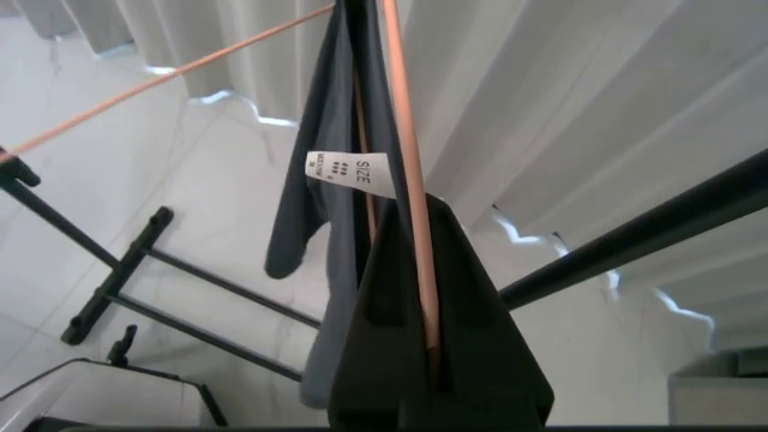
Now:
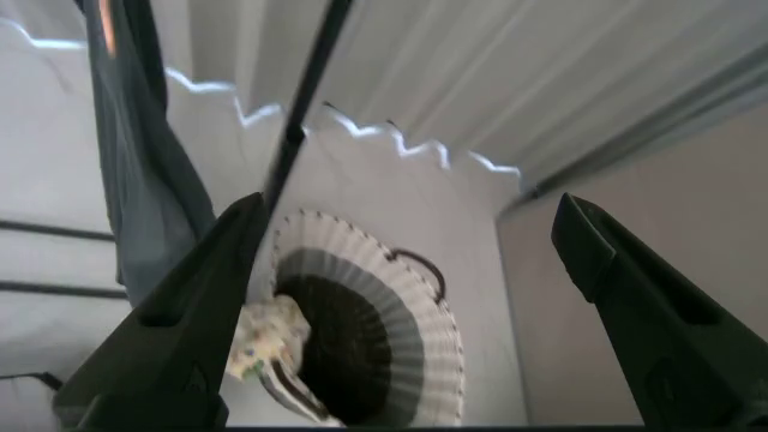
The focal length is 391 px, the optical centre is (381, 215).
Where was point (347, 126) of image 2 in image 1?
[507, 231]
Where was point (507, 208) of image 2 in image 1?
[688, 368]
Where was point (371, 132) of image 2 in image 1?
[532, 241]
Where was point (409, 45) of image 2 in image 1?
[604, 172]
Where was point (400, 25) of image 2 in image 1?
[598, 153]
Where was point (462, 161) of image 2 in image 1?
[636, 293]
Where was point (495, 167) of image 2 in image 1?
[678, 308]
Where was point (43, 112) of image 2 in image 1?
[248, 176]
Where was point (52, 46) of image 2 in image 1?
[270, 122]
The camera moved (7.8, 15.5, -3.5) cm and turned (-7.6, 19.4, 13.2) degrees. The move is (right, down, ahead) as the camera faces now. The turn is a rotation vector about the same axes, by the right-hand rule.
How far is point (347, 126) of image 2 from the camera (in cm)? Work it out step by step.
Same point in image 1: (507, 231)
Lens distortion: small
Without the rotation = (507, 231) rotated by (7.6, -19.4, -13.2) degrees = (366, 166)
Parallax in y = 166 - 126 = 40 px
Pixels from centre = 166 - 215 = -49 px
Depth = (focal length * move down - pixels from centre * move ahead) / parallax = (391 * 15.5 - (-49) * (-3.5)) / 40 = (6060.5 - 171.5) / 40 = 5889 / 40 = 147.2 cm
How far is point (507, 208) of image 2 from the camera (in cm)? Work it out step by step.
Same point in image 1: (688, 368)
Lens distortion: small
Without the rotation = (688, 368) rotated by (7.6, -19.4, -13.2) degrees = (524, 245)
Parallax in y = 245 - 208 = 37 px
Pixels from centre = 245 - 215 = 30 px
Depth = (focal length * move down - pixels from centre * move ahead) / parallax = (391 * 15.5 - 30 * (-3.5)) / 37 = (6060.5 - (-105)) / 37 = 6165.5 / 37 = 166.6 cm
